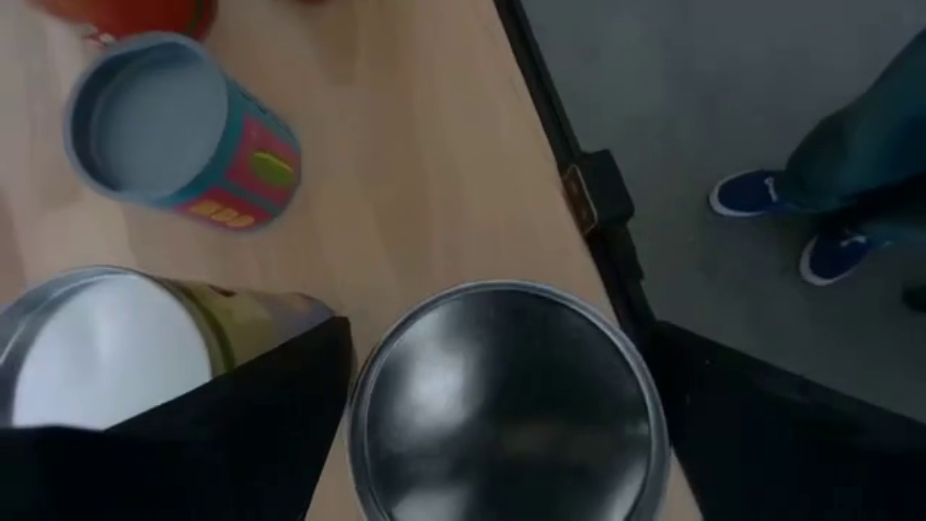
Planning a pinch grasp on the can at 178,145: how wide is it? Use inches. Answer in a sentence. The span of the can at 178,145 from edge to edge is 2.3 inches.
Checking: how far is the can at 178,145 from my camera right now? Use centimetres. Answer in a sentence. The can at 178,145 lies at roughly 17.6 centimetres from the camera.
